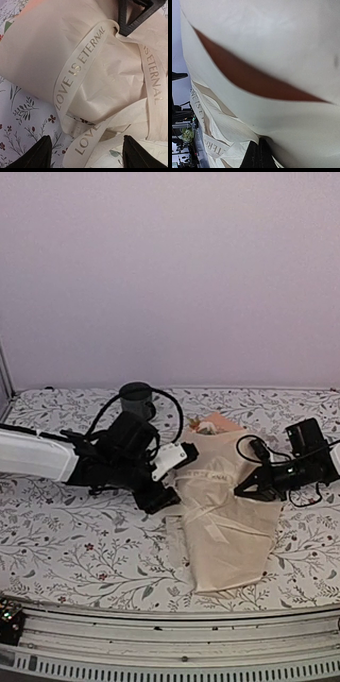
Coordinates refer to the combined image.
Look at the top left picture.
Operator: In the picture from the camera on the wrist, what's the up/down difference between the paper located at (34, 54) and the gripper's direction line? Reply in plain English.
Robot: 60 millimeters up in the tool frame.
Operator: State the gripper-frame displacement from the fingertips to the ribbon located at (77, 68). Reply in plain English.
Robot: 10 millimeters left, 46 millimeters up and 53 millimeters forward in the hand's frame.
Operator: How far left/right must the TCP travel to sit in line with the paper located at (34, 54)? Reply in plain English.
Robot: It comes to 59 millimeters left.
